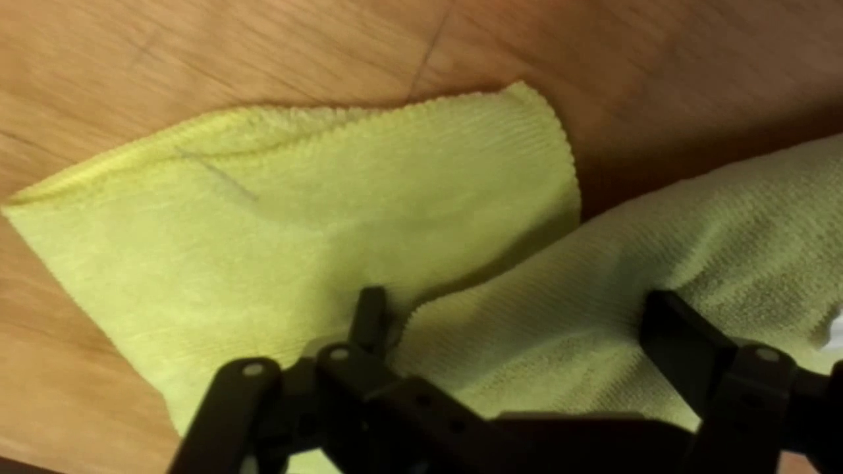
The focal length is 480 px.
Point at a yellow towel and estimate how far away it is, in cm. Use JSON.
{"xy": [215, 236], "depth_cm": 14.8}
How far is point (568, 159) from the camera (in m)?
0.141
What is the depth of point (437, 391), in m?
0.093
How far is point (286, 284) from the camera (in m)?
0.156
